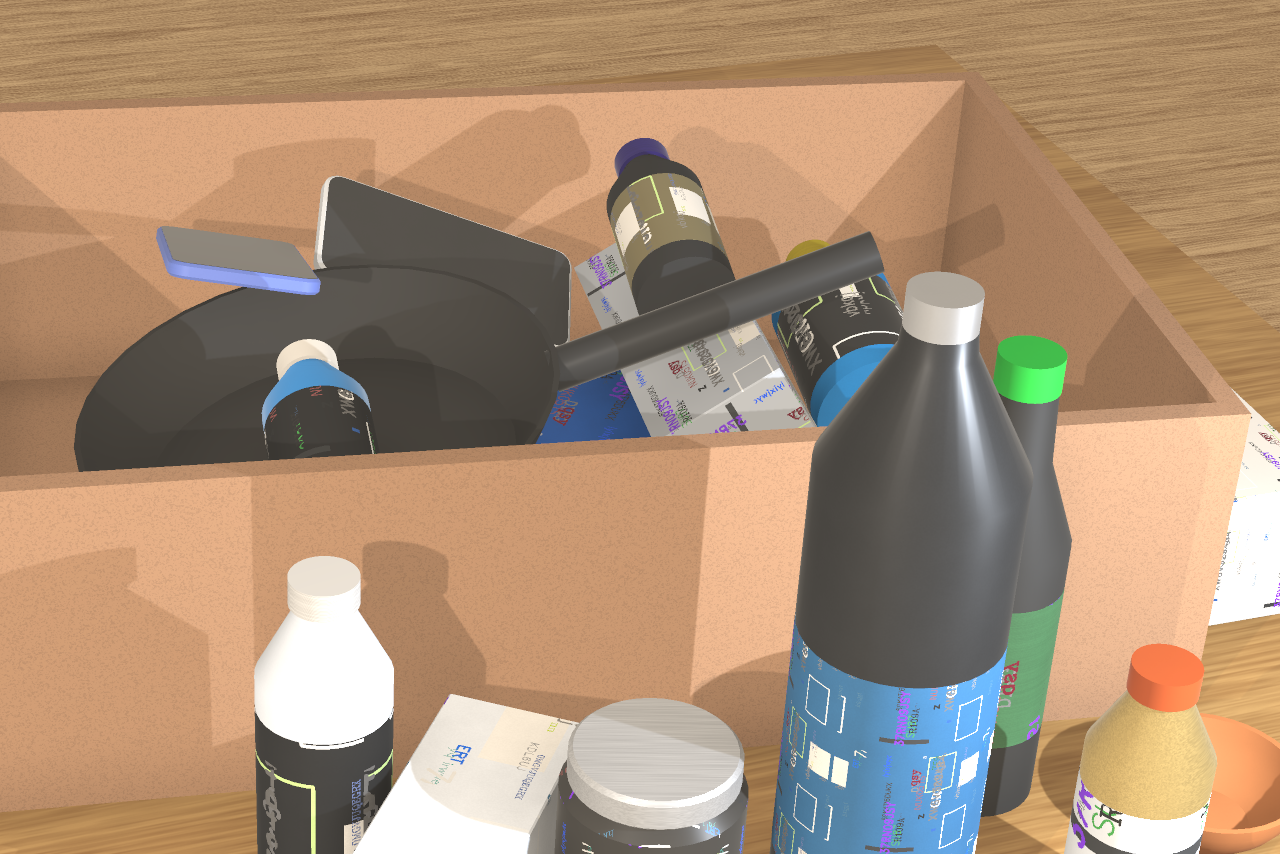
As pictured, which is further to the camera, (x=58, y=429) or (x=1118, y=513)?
(x=58, y=429)

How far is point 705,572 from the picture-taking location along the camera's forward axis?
1.213 metres

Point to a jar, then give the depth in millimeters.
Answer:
(652,782), 1085 millimeters

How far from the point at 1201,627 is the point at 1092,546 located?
83 mm

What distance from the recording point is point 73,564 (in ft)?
3.738

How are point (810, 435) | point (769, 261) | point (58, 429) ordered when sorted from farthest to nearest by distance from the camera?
point (769, 261) → point (58, 429) → point (810, 435)

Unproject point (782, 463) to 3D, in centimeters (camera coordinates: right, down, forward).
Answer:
(6.4, 1.6, 119.1)

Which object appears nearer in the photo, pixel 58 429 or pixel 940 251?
pixel 58 429

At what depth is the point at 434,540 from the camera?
3.846 ft

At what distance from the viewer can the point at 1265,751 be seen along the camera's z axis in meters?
1.250

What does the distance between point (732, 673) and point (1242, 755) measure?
245 millimetres

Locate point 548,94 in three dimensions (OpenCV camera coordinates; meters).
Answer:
(-0.052, -0.188, 1.502)

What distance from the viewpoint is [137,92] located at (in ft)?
12.214

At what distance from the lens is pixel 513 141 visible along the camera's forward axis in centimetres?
151.2

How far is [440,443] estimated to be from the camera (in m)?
1.331

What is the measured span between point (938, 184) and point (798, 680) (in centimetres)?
56.6

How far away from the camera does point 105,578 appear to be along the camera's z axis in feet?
3.761

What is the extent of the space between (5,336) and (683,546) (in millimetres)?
498
